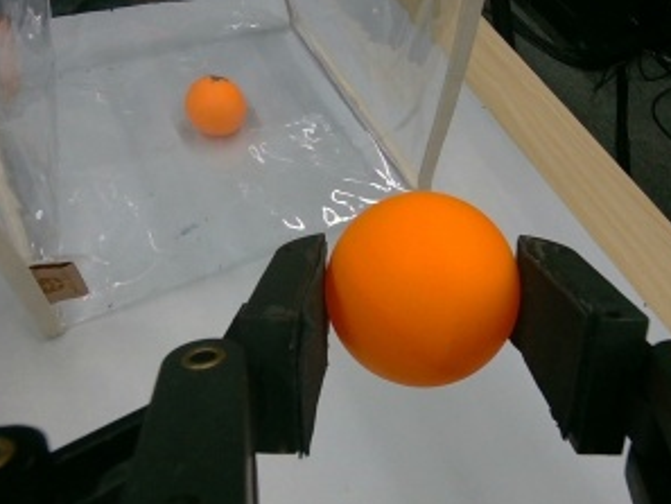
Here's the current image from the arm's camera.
From the camera, which is not to the left of the other, the orange ball @ x=218, y=107 or the small tag @ x=59, y=281?
the orange ball

After a left-right flip of the image, is the orange ball @ x=218, y=107 to the right or left of the small tag @ x=59, y=281?
left

